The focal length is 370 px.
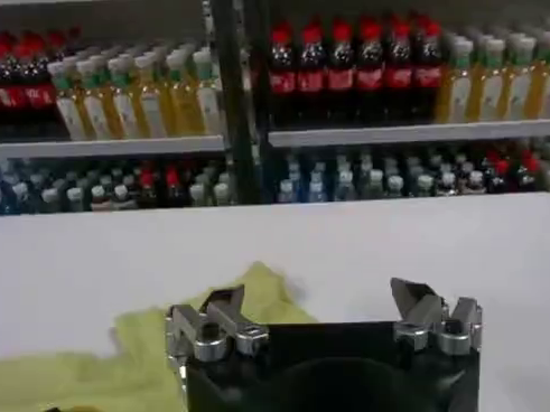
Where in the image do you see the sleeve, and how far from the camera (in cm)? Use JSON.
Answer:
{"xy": [255, 293], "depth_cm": 33.7}

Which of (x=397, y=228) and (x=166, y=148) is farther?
(x=166, y=148)

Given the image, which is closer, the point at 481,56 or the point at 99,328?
the point at 99,328

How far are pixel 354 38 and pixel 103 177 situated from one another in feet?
2.72

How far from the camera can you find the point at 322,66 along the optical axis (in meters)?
0.90

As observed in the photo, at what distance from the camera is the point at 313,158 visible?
1156 mm

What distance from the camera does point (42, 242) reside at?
1.511 feet

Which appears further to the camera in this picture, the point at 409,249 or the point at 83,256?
the point at 83,256

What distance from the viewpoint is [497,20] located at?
1055 millimetres

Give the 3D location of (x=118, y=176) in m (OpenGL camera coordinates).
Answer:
(-0.475, 0.090, -1.185)

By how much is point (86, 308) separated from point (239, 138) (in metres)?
0.59

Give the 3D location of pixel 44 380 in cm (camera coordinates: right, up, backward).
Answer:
(-17.0, -12.9, -28.9)

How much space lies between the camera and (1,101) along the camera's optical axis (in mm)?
1017

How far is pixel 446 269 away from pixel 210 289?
0.23m

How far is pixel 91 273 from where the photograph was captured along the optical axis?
0.40m

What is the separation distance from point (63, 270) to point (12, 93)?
814mm

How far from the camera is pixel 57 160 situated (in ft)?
4.20

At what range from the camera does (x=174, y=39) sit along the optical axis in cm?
116.5
